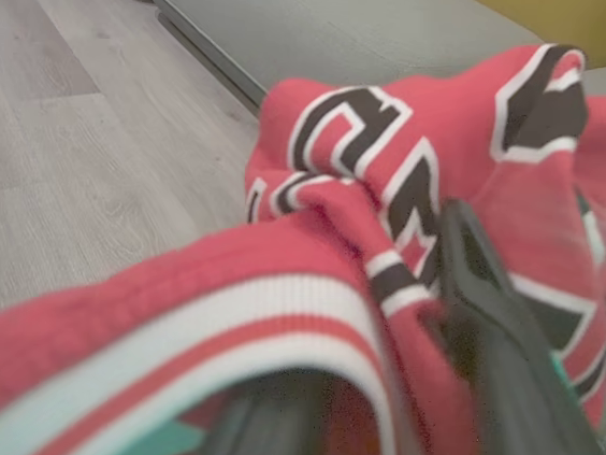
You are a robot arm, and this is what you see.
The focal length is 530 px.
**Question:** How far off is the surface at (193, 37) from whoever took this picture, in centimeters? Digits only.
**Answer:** 143.0

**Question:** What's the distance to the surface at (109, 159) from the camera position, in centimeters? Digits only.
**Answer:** 111.3

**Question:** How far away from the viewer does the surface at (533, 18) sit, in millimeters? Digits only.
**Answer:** 1189

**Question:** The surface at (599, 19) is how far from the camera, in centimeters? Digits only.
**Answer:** 106.6

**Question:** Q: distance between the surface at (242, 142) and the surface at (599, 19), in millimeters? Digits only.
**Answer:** 872

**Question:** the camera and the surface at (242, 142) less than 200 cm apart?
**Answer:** Yes.

